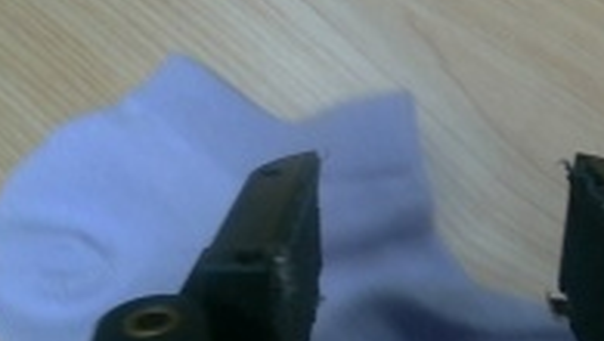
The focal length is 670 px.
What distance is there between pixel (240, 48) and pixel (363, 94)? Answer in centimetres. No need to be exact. 3 centimetres.
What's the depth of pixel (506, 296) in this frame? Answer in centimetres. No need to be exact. 14 centimetres.
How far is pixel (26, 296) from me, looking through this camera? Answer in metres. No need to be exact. 0.15 metres.
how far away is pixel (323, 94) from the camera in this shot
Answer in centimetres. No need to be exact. 16 centimetres.
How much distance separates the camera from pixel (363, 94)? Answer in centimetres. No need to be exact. 16 centimetres.
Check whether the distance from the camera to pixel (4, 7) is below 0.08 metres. No.
